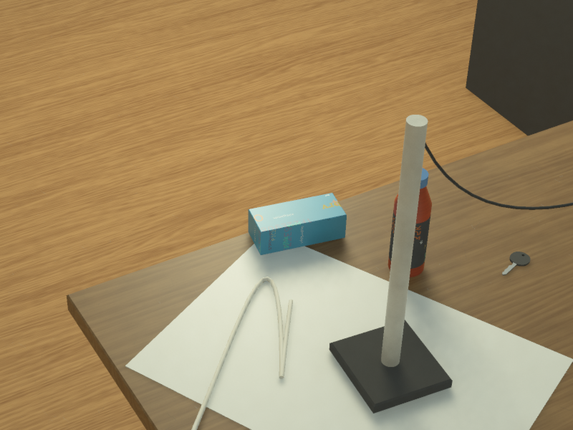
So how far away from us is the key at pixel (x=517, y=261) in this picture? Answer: Looks like 1.61 metres.
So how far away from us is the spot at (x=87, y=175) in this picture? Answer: Looks like 3.22 metres.
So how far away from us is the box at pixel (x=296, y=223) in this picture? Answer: Looks like 1.60 metres.
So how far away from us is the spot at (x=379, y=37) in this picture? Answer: Looks like 3.84 metres.
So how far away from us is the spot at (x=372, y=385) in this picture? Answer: Looks like 1.40 metres.
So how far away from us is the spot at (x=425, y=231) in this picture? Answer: Looks like 1.54 metres.
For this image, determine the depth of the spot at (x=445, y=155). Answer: It's about 3.34 metres away.
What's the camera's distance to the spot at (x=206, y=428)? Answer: The depth is 1.36 metres.
